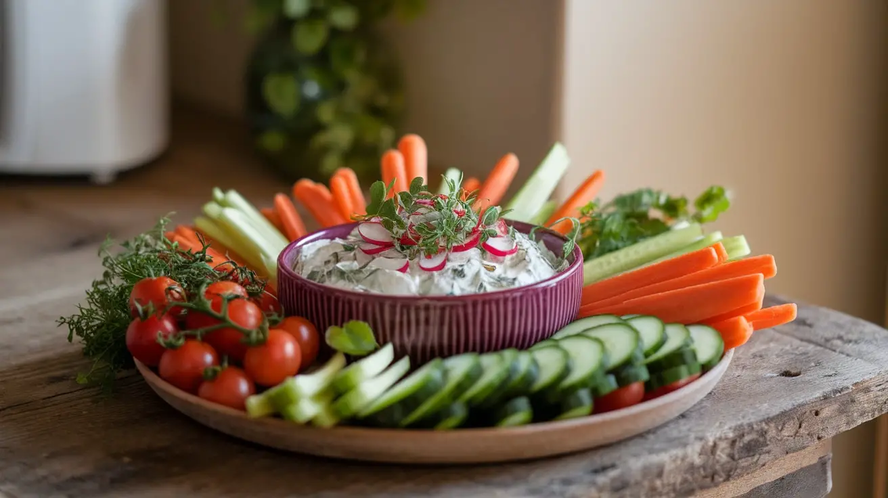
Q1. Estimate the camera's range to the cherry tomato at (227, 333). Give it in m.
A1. Approximately 0.746 m

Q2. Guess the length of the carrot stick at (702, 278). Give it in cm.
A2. Approximately 10.3 cm

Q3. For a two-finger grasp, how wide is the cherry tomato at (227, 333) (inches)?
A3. Approximately 1.3 in

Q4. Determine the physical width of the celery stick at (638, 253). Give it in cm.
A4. Approximately 1.2 cm

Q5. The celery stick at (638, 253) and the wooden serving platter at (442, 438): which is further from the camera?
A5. The celery stick

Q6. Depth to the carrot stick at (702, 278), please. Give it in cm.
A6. Approximately 80.6 cm

